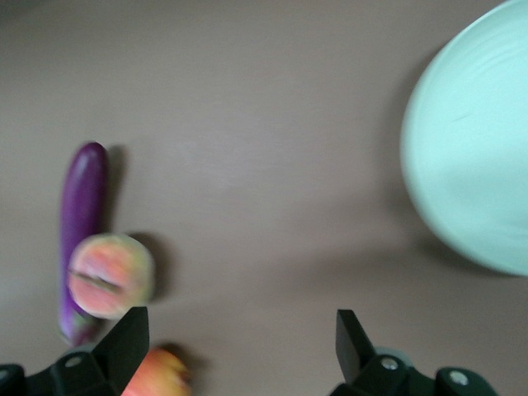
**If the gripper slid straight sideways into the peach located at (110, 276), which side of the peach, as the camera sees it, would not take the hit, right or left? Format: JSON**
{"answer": "left"}

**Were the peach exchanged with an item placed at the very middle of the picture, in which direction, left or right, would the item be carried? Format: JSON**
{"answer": "left"}

